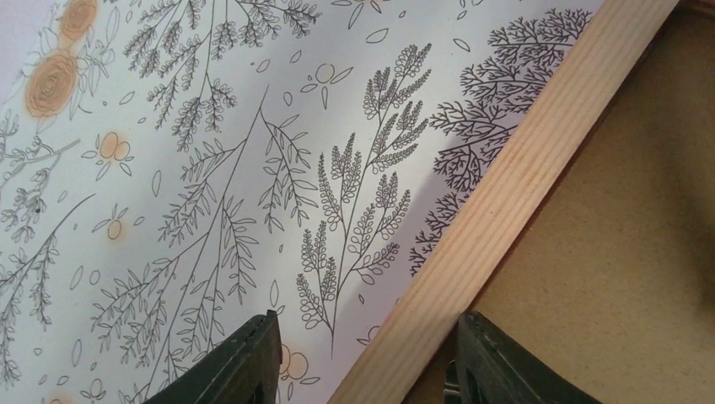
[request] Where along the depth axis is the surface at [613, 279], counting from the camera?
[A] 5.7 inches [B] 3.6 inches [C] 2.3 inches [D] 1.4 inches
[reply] [B] 3.6 inches
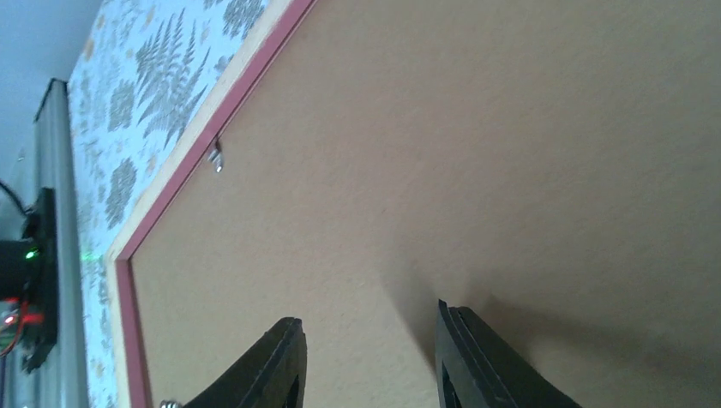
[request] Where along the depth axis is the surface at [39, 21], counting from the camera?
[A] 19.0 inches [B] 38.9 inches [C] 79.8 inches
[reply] [A] 19.0 inches
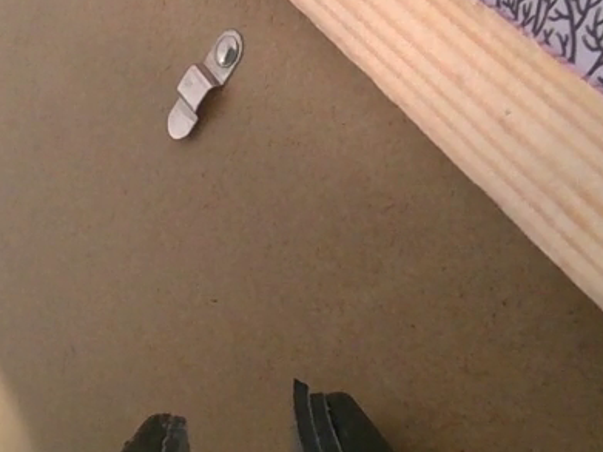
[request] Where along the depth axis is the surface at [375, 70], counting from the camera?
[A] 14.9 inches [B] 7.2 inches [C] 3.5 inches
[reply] [C] 3.5 inches
